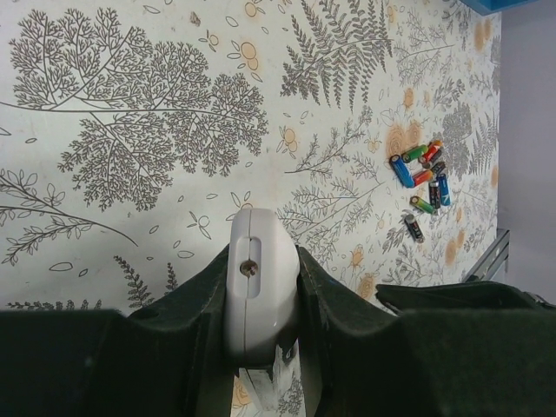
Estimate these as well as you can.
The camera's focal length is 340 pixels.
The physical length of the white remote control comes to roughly 46 mm.
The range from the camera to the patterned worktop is 158 mm.
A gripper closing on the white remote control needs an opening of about 21 mm.
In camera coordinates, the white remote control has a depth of 93 mm.
